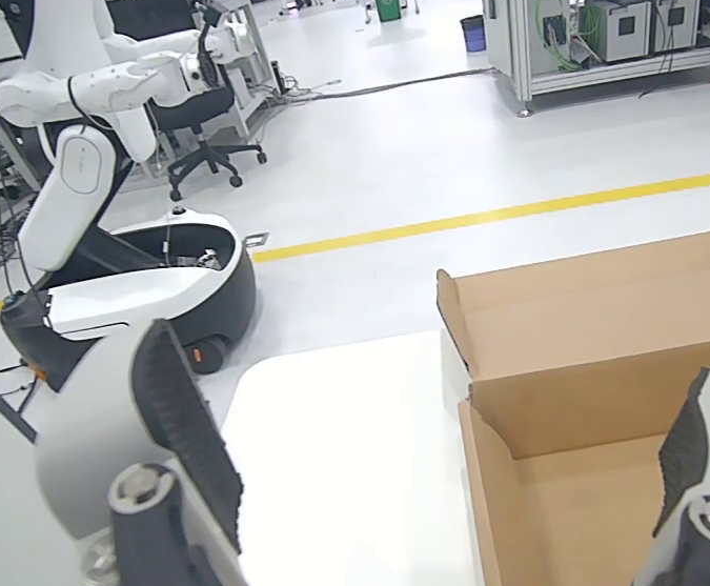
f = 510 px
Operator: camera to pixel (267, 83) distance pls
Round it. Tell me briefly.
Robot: That's 4.0 meters.
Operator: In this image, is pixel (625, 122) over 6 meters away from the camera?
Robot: no
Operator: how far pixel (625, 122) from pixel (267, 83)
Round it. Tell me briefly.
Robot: Looks like 2.6 meters.
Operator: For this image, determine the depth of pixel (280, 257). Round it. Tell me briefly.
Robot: I'd estimate 2.2 meters.
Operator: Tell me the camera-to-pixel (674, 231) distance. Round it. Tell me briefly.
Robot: Its depth is about 1.6 meters.
